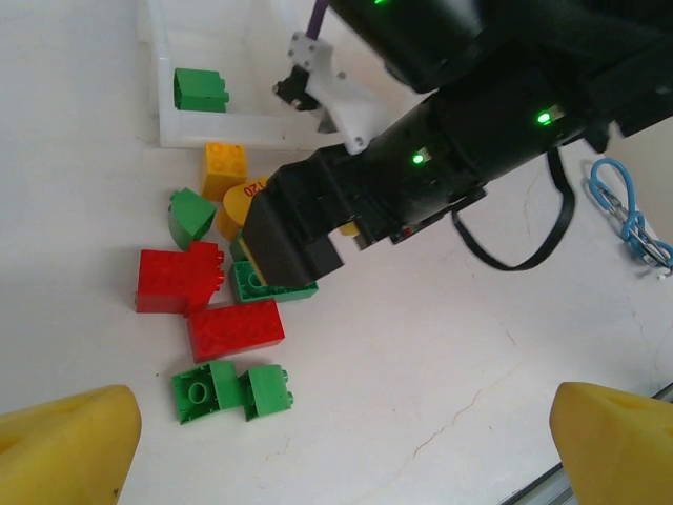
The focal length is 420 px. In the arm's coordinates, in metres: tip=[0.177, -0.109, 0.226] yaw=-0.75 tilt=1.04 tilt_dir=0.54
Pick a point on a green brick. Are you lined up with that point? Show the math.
Green brick: at (206, 389)
Going straight down, the gripper lands at: (199, 461)
Error right in the image ≈ -0.006 m
Error up in the image ≈ 0.040 m
Image right, in the arm's axes = (cos(yaw), sin(yaw)) = (cos(-0.75), sin(-0.75)) = (0.732, -0.682)
Image up, in the arm's axes = (-sin(yaw), cos(yaw)) = (0.682, 0.732)
Move = error right × image right + error up × image up = -0.006 × (0.732, -0.682) + 0.040 × (0.682, 0.732) = (0.023, 0.033) m
Goal = tip + move = (0.177, -0.109) + (0.023, 0.033) = (0.200, -0.076) m
Length of the move = √(0.023² + 0.033²) = 0.040 m
Lined up (within 0.02 m)? 0.040 ≥ 0.02, so no
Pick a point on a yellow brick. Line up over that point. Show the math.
Yellow brick: at (225, 163)
Going straight down, the gripper lands at: (199, 461)
Error right in the image ≈ -0.020 m (measured parallel to the ground, though from here the point appears right of the landing spot)
Error up in the image ≈ 0.209 m
Image right, in the arm's axes = (cos(yaw), sin(yaw)) = (cos(-0.75), sin(-0.75)) = (0.732, -0.682)
Image up, in the arm's axes = (-sin(yaw), cos(yaw)) = (0.682, 0.732)
Move = error right × image right + error up × image up = -0.020 × (0.732, -0.682) + 0.209 × (0.682, 0.732) = (0.128, 0.167) m
Goal = tip + move = (0.177, -0.109) + (0.128, 0.167) = (0.305, 0.058) m
Length of the move = √(0.128² + 0.167²) = 0.210 m
Lined up before moving (within 0.02 m)? 0.210 ≥ 0.02, so no
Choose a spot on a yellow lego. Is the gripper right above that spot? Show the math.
Yellow lego: at (237, 200)
Going straight down, the gripper lands at: (199, 461)
Error right in the image ≈ -0.006 m (measured parallel to the ground, though from here the point appears right of the landing spot)
Error up in the image ≈ 0.183 m
Image right, in the arm's axes = (cos(yaw), sin(yaw)) = (cos(-0.75), sin(-0.75)) = (0.732, -0.682)
Image up, in the arm's axes = (-sin(yaw), cos(yaw)) = (0.682, 0.732)
Move = error right × image right + error up × image up = -0.006 × (0.732, -0.682) + 0.183 × (0.682, 0.732) = (0.120, 0.138) m
Goal = tip + move = (0.177, -0.109) + (0.120, 0.138) = (0.297, 0.029) m
Length of the move = √(0.120² + 0.138²) = 0.183 m
Lined up (within 0.02 m)? 0.183 ≥ 0.02, so no
